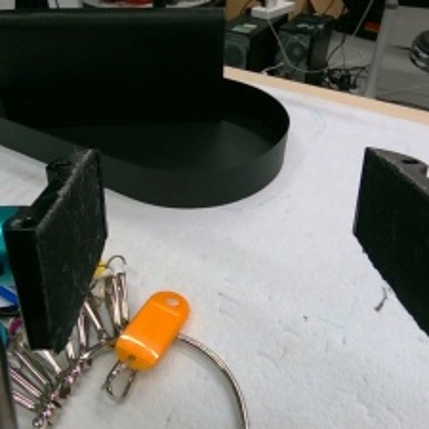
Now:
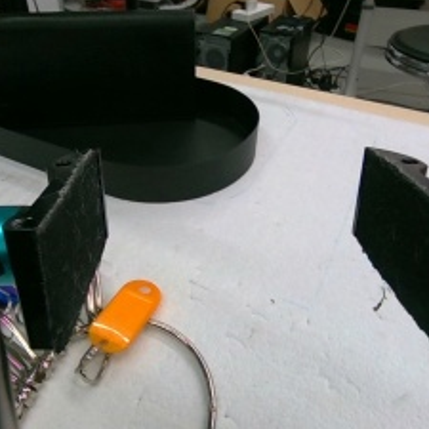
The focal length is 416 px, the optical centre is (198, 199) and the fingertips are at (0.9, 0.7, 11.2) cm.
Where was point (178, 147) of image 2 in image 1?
[203, 151]
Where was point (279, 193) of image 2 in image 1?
[309, 201]
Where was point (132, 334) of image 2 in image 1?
[161, 349]
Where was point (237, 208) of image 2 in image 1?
[266, 217]
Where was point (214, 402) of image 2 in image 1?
[246, 426]
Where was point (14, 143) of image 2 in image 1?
[36, 142]
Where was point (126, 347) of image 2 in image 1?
[154, 364]
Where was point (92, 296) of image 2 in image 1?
[118, 307]
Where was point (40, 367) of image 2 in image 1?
[65, 382]
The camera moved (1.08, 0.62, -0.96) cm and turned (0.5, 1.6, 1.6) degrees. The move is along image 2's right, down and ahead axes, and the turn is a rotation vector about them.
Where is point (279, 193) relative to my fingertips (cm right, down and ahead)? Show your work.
Same point in image 1: (309, 201)
Lens distortion: small
Without the rotation = (309, 201) rotated by (-0.5, -1.6, -1.6) degrees = (297, 202)
Disparity in x = 297 - 279 = 18 px
Pixels from centre = 297 - 198 = 99 px
Depth = (focal length × move right - pixels from centre × move ahead) / disparity = (416 × 1.08 - 99 × (-0.96)) / 18 = (449.28 - (-95.04)) / 18 = 544.32 / 18 = 30.2 cm
Right of the camera = (x - centre x) × depth / focal length = (279 - 198) × 30.2 / 416 = 5.9 cm
Down from the camera = (y - centre y) × depth / focal length = (193 - 199) × 30.2 / 416 = -0.4 cm
Offset = (right, down, depth) - fingertips = (5.9, -0.4, 30.2) - (0.9, 0.7, 11.2) = (5.0, -1.1, 19.0) cm
Would closing now pinch that exact spot? no
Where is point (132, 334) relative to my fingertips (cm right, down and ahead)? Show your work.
Same point in image 1: (161, 349)
Lens distortion: small
Without the rotation = (161, 349) rotated by (-0.5, -1.6, -1.6) degrees = (153, 355)
Disparity in x = 153 - 132 = 21 px
Pixels from centre = 153 - 198 = -45 px
Depth = (focal length × move right - pixels from centre × move ahead) / disparity = (416 × 1.08 - (-45) × (-0.96)) / 21 = (449.28 - 43.2) / 21 = 406.08 / 21 = 19.3 cm
Right of the camera = (x - centre x) × depth / focal length = (132 - 198) × 19.3 / 416 = -3.1 cm
Down from the camera = (y - centre y) × depth / focal length = (334 - 199) × 19.3 / 416 = 6.3 cm
Offset = (right, down, depth) - fingertips = (-3.1, 6.3, 19.3) - (0.9, 0.7, 11.2) = (-4.0, 5.6, 8.1) cm
Would closing now pinch that exact spot? no
